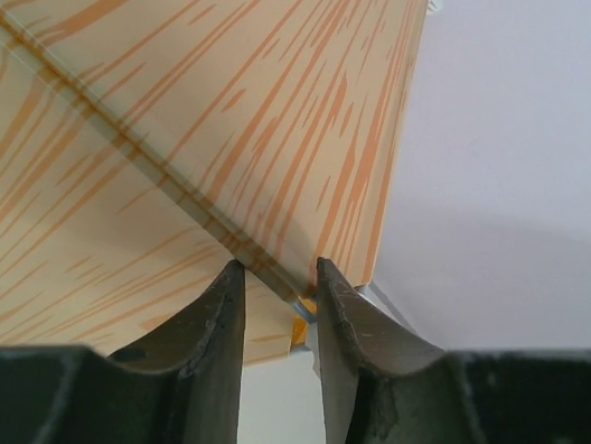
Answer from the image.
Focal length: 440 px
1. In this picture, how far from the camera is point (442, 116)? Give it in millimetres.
It's 544 millimetres away.
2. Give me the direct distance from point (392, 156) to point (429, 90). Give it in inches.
It comes to 13.2 inches.
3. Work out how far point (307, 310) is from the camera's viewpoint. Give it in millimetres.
Looks like 150 millimetres.
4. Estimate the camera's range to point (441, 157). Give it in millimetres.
Approximately 583 millimetres.
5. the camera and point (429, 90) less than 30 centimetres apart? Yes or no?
No.
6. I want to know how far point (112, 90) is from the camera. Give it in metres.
Approximately 0.121 metres.
